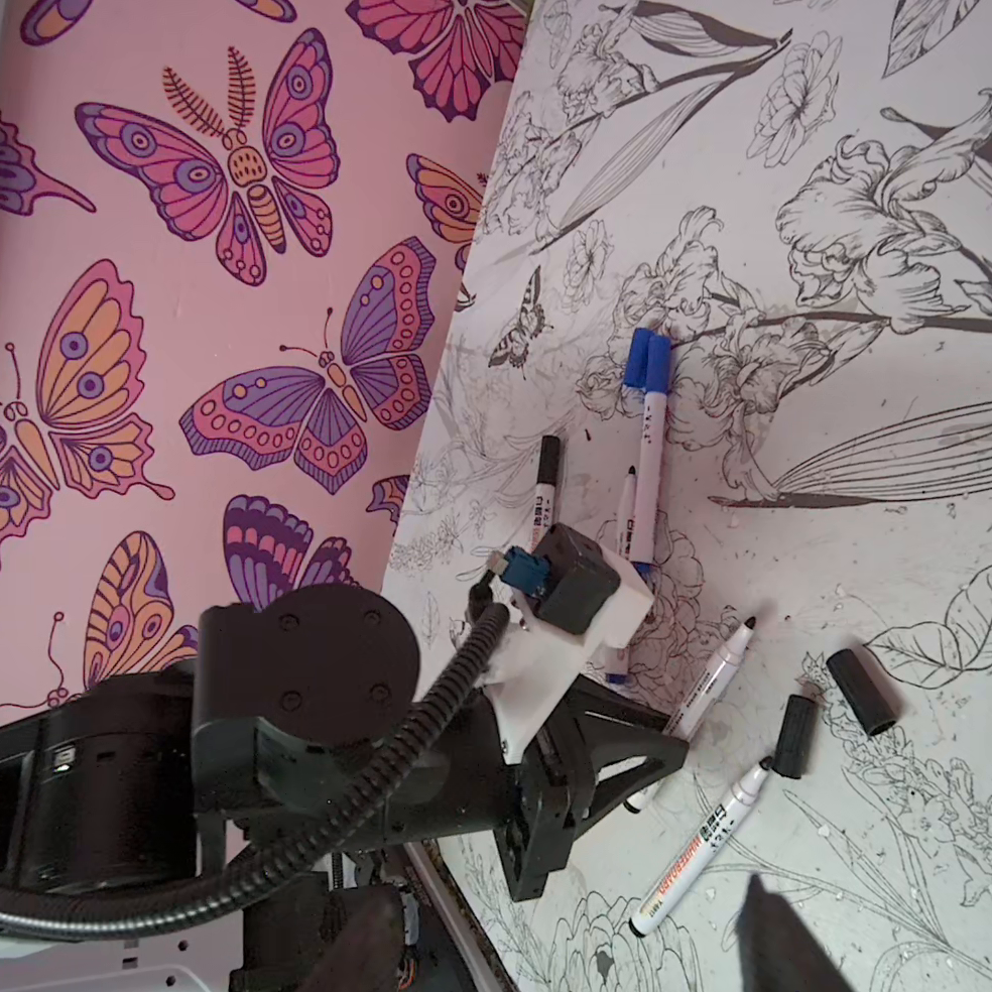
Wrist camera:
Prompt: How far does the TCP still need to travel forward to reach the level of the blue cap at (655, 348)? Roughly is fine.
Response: 37 centimeters

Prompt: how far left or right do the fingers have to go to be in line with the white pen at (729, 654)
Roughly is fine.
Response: Right by 9 centimeters

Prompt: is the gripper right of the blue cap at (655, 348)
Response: Nope

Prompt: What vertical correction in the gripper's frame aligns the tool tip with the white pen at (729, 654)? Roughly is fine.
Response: Down by 11 centimeters

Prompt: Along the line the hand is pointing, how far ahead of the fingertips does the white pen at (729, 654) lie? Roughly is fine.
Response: 22 centimeters

